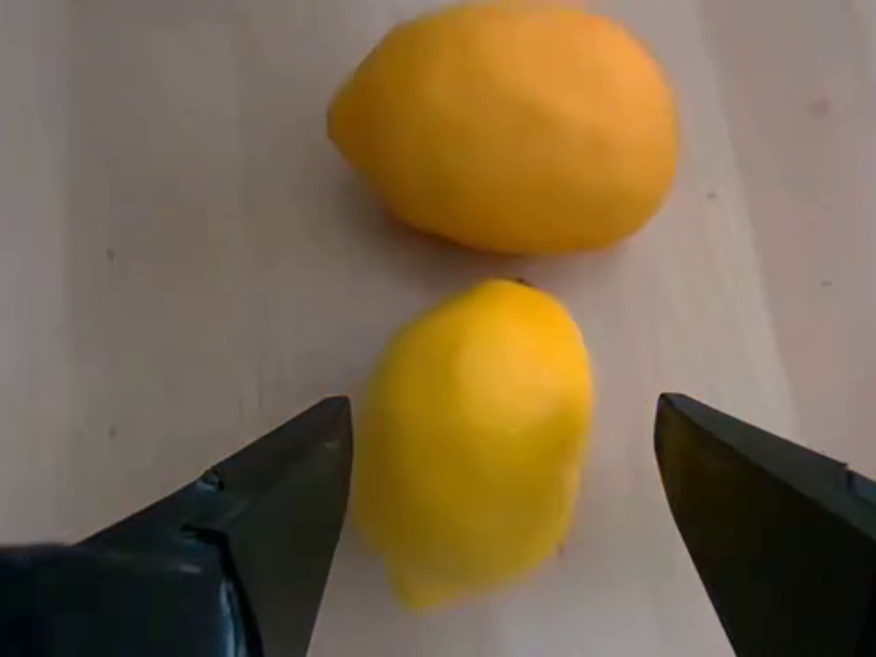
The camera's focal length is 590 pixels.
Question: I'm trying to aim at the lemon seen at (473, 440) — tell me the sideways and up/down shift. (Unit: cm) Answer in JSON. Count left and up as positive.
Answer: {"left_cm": 0.4, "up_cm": -0.2}

